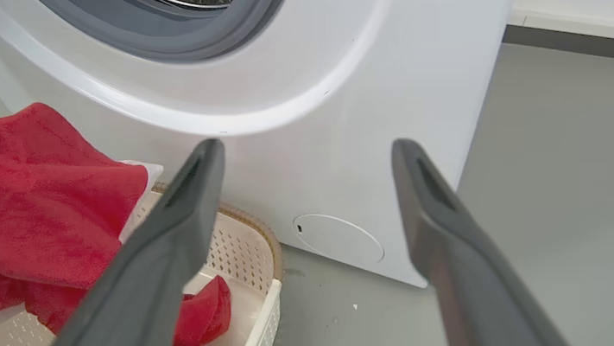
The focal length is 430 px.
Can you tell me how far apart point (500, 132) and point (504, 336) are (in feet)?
2.45

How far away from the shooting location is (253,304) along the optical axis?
22.65 inches

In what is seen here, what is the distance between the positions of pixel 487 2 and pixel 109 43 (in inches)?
14.39

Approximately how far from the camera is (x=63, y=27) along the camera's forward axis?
17.21 inches

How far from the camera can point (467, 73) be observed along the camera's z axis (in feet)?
0.92

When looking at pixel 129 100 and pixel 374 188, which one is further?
pixel 129 100

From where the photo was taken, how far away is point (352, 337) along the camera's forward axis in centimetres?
55.1

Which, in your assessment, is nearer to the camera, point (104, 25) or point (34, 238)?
point (34, 238)

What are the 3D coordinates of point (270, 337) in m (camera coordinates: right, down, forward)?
(-0.038, 0.167, 0.452)

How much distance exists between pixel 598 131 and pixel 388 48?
61.8cm

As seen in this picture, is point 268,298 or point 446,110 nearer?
point 446,110

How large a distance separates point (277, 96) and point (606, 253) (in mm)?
509

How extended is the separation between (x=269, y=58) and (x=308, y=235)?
0.26 meters

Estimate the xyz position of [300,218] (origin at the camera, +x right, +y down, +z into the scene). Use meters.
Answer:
(-0.009, 0.053, 0.521)

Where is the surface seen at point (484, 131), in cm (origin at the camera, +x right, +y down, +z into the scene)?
(30.7, -7.3, 73.6)

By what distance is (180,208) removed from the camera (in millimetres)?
88

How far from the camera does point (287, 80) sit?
0.37 m

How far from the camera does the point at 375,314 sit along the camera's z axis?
0.57 m

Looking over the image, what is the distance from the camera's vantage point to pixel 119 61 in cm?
44.5

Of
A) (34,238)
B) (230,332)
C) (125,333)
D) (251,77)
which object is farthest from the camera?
(230,332)

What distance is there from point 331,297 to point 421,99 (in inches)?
13.91

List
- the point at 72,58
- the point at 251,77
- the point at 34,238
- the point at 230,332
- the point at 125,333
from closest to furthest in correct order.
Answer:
the point at 125,333, the point at 34,238, the point at 251,77, the point at 72,58, the point at 230,332

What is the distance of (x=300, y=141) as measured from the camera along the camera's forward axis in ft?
1.32
